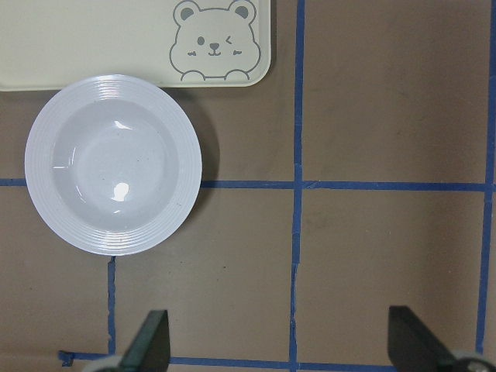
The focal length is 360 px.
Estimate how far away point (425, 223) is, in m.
0.455
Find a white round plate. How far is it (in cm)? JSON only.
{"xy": [112, 160], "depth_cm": 46.7}
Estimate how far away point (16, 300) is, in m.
0.489
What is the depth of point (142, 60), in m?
0.461
